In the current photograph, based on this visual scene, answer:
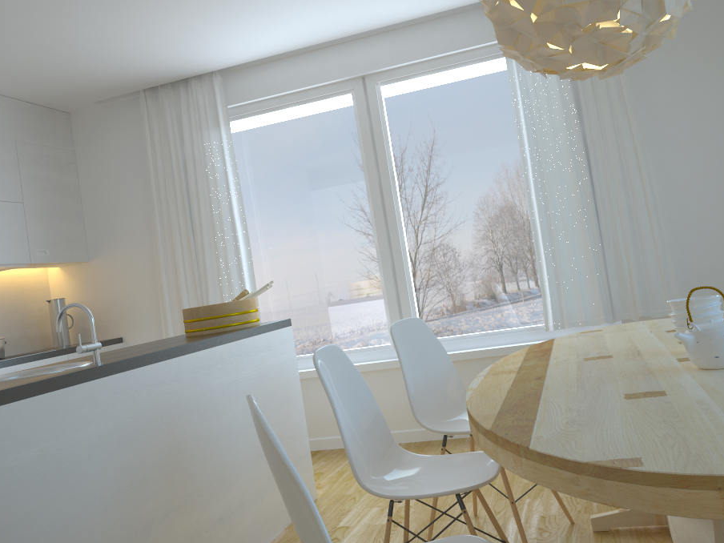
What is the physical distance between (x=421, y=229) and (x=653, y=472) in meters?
3.65

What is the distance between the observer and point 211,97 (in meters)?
5.00

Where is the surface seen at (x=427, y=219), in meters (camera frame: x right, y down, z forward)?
(0.43, -0.35, 4.71)

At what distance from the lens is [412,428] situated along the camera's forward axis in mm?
4687

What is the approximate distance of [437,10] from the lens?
4399 mm

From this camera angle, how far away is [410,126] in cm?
472

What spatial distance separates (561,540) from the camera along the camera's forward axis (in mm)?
2740

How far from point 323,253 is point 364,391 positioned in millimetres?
2581

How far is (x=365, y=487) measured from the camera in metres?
2.05

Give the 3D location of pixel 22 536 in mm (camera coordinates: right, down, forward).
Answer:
(-894, 695, 1904)

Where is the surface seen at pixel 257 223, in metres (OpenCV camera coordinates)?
(-0.75, -0.35, 5.07)

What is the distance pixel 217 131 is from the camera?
5002 mm

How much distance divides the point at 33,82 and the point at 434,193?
2.74m

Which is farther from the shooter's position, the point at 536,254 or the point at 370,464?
the point at 536,254

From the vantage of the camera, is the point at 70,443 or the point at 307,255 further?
the point at 307,255

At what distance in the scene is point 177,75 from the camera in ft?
16.1

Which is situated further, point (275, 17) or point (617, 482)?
point (275, 17)

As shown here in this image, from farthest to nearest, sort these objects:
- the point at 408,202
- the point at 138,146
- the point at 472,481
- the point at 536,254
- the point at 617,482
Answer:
the point at 138,146, the point at 408,202, the point at 536,254, the point at 472,481, the point at 617,482

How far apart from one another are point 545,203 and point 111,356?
9.03ft

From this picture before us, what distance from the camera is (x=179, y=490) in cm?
261

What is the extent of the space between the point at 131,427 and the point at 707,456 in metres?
1.83

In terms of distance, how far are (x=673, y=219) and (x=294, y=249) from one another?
2459 mm

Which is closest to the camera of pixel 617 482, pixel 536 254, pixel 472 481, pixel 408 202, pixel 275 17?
pixel 617 482
